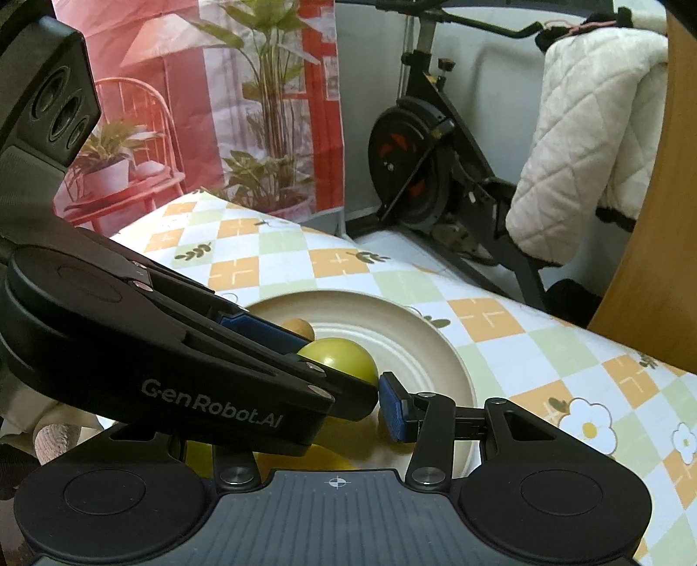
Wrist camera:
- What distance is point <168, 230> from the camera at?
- Estimated at 42.5 cm.
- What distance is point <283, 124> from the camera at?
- Estimated at 83.8 cm.
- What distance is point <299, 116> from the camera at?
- Estimated at 83.9 cm.
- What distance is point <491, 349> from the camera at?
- Estimated at 23.5 cm.
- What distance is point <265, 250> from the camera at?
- Estimated at 35.9 cm.
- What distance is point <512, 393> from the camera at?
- Estimated at 20.2 cm.
